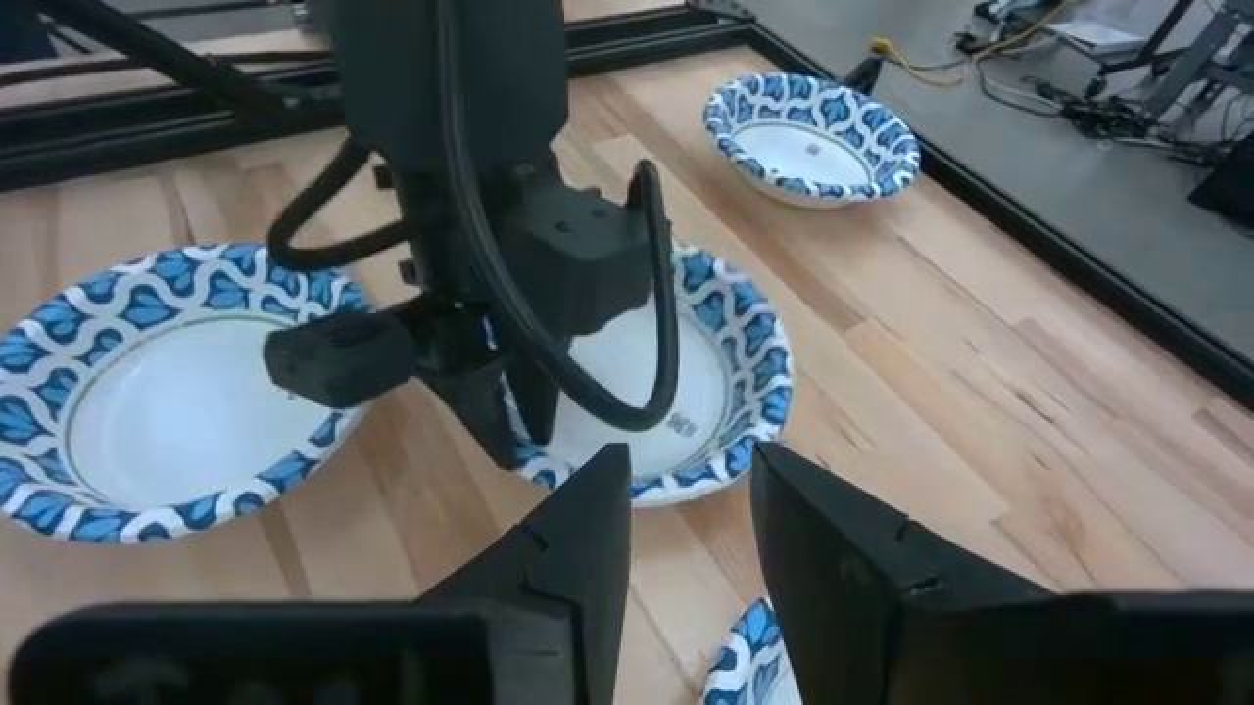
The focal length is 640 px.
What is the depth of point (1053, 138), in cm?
254.2
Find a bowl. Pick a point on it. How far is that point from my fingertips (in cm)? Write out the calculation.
Where the fingertips would meet: pixel (690, 463), depth ≈ 10.9 cm
Bowl: pixel (816, 143), depth ≈ 59.4 cm
Ahead = object depth - fingertip depth = 59.4 - 10.9 = 48.5 cm
Right of the fingertips ≈ 16.5 cm
Down from the fingertips ≈ -21.7 cm
Distance = sqrt(ahead^2 + right^2 + down^2) = sqrt(48.5^2 + 16.5^2 + (-21.7)^2) = 55.6 cm
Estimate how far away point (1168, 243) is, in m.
2.13
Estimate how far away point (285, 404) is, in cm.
35.2
